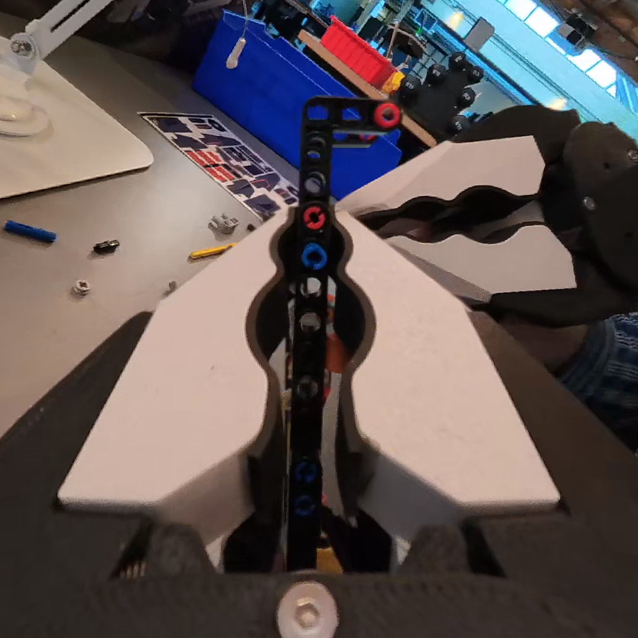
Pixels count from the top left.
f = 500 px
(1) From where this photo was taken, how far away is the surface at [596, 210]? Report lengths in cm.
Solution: Measured from the camera, the surface at [596, 210] is 20 centimetres away.
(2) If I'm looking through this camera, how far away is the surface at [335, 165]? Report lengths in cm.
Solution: In this image, the depth of the surface at [335, 165] is roughly 63 centimetres.
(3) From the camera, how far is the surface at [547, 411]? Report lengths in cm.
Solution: Relative to the camera, the surface at [547, 411] sits at a depth of 8 centimetres.
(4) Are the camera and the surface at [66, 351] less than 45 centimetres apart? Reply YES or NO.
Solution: YES.
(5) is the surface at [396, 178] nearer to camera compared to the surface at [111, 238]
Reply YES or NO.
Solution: YES.
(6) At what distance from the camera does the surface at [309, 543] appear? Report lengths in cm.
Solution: The image puts the surface at [309, 543] at a depth of 12 centimetres.
